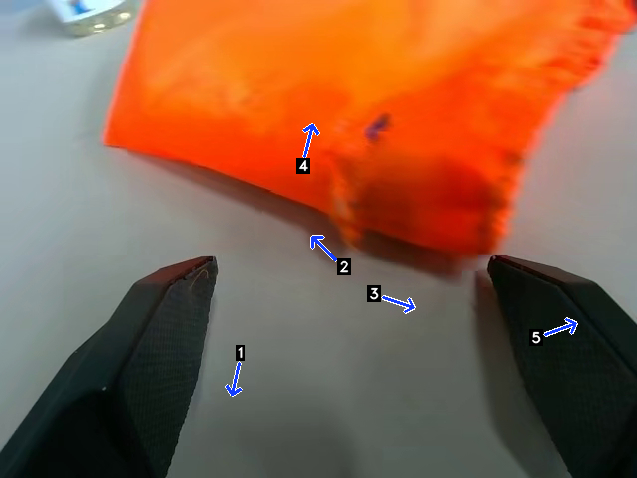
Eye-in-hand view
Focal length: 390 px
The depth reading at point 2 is 115 mm.
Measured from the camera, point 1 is 89 mm away.
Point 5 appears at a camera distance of 67 mm.
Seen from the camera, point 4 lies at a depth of 110 mm.
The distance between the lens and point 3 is 97 mm.
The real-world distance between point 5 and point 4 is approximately 79 mm.
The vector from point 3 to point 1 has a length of 47 mm.
